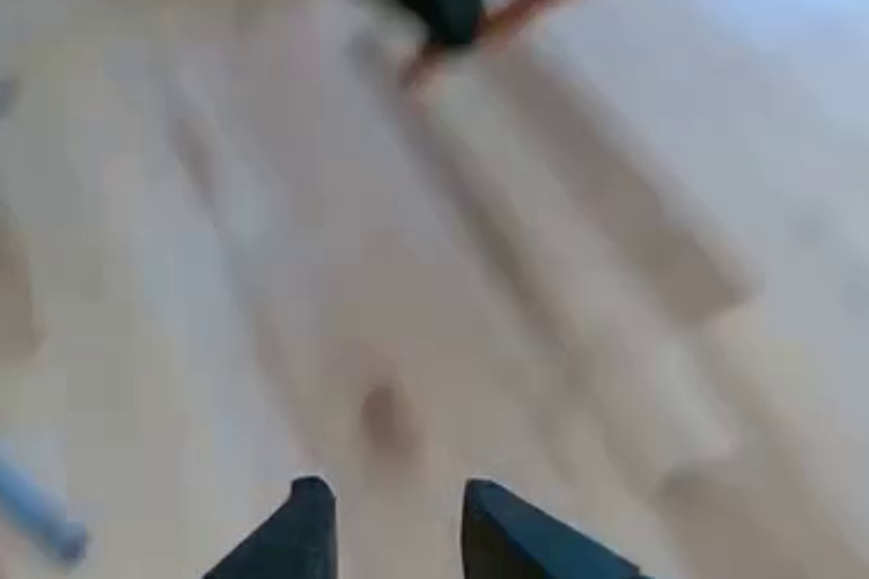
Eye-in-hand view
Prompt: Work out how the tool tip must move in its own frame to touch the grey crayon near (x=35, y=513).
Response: left: 121 mm, then down: 84 mm, then forward: 141 mm

